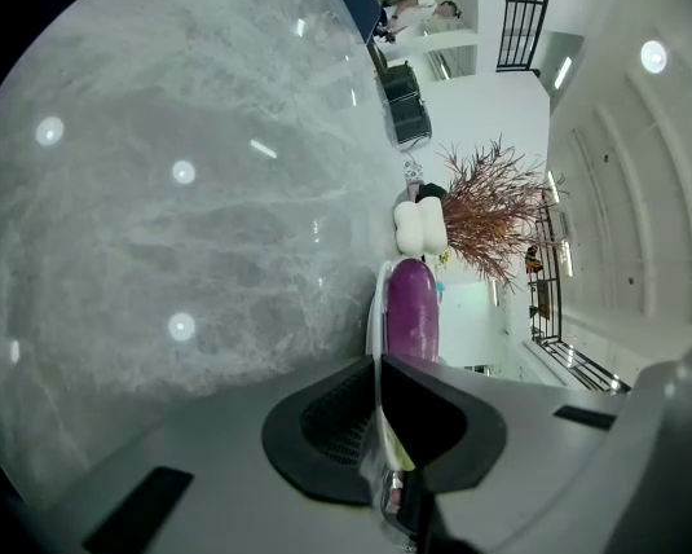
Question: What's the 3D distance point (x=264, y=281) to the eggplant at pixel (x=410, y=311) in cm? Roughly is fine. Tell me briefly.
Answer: 11 cm

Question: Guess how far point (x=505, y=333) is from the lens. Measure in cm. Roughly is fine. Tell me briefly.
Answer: Estimated at 376 cm.

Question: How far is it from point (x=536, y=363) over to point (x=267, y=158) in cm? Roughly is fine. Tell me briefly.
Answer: approx 464 cm

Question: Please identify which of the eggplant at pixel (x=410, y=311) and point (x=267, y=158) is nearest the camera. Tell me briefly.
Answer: Point (x=267, y=158).

